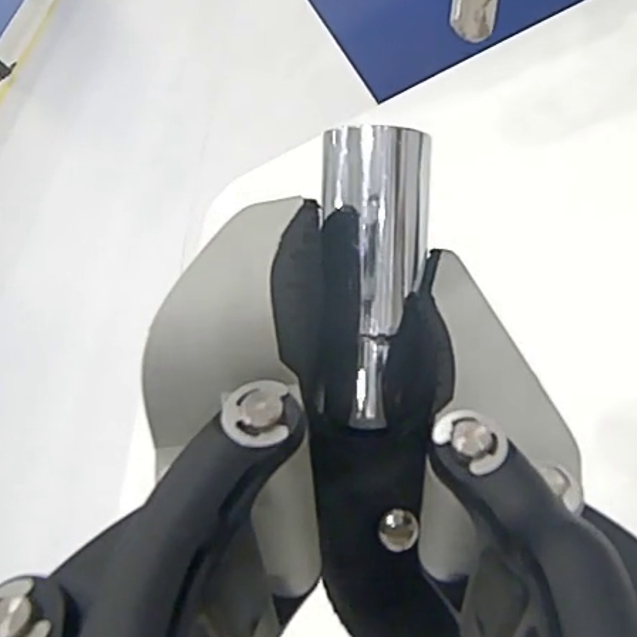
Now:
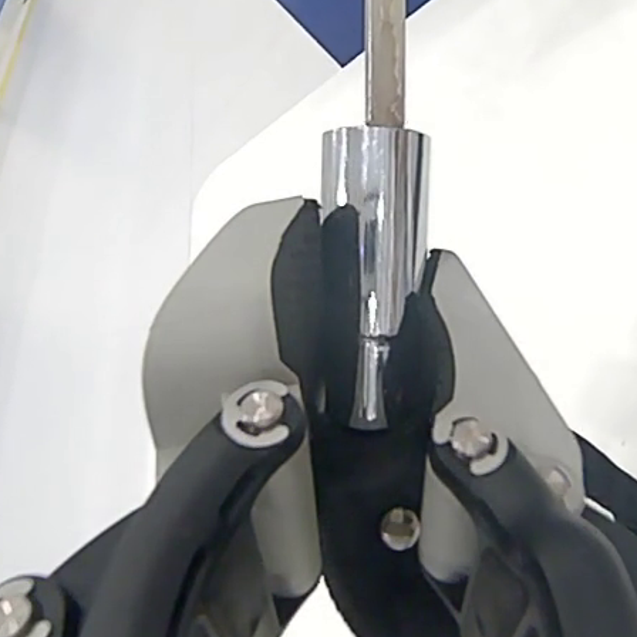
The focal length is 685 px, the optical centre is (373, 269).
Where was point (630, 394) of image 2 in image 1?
[630, 481]
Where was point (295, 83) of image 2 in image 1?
[322, 109]
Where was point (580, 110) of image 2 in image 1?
[616, 186]
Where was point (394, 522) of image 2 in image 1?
moved
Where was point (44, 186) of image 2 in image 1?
[47, 162]
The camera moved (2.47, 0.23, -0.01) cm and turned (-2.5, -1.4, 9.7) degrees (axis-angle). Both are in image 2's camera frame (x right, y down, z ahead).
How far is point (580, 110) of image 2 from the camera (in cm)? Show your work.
Match in image 1: (616, 186)
Lens distortion: small
Without the rotation = (616, 186) rotated by (2.5, 1.4, -9.7) degrees = (617, 113)
Disparity in x = 617 - 580 = 37 px
Pixels from centre = 617 - 373 = 244 px
Depth = (focal length × move right - pixels from centre × move ahead) / disparity = (685 × 2.47 - 244 × (-0.01)) / 37 = (1691.95 - (-2.44)) / 37 = 1694.39 / 37 = 45.8 cm
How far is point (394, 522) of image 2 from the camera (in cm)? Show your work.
Match in image 1: it moved, so can't triangulate
Depth ≈ 10.6 cm
